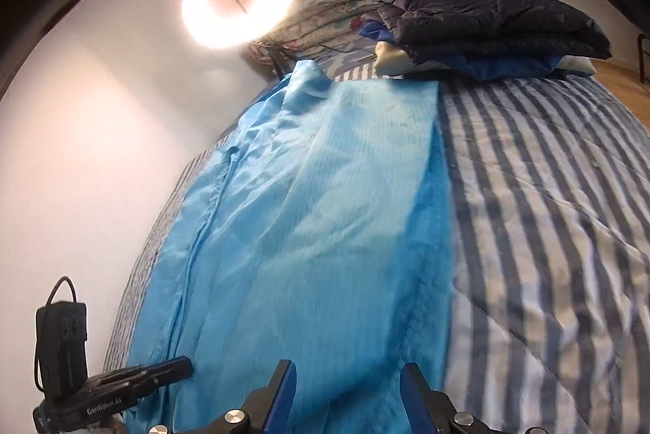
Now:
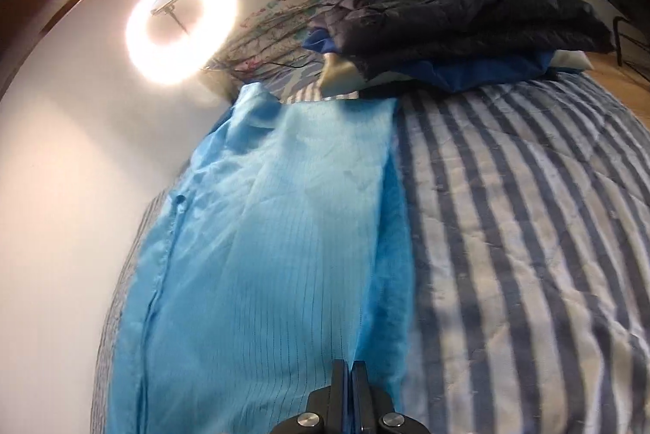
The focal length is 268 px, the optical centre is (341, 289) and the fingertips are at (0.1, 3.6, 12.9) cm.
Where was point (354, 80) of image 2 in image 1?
[404, 64]
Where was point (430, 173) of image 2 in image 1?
[462, 130]
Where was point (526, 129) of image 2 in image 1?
[533, 109]
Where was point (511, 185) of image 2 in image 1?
[519, 140]
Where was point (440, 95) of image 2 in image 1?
[470, 83]
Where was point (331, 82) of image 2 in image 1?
[385, 64]
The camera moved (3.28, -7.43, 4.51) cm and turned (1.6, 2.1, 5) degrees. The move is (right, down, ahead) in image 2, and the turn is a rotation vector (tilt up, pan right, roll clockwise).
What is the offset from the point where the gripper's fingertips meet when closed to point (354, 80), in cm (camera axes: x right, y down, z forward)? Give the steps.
In image 1: (404, 64)
Lens distortion: too large to triangulate
Estimated depth ≈ 21.1 cm
Right of the camera ≈ 1.3 cm
Down from the camera ≈ -21.2 cm
From the fingertips = (right, down, depth) - fingertips = (1.3, -21.2, 21.1) - (0.1, 3.6, 12.9) = (1.2, -24.8, 8.2) cm
Would the fingertips close on that exact spot? no
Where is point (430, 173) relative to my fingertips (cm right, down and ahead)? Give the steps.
In image 1: (462, 130)
Lens distortion: too large to triangulate
Estimated depth ≈ 17.3 cm
Right of the camera ≈ 6.4 cm
Down from the camera ≈ -8.4 cm
From the fingertips = (right, down, depth) - fingertips = (6.4, -8.4, 17.3) - (0.1, 3.6, 12.9) = (6.3, -12.0, 4.4) cm
Would the fingertips close on that exact spot? no
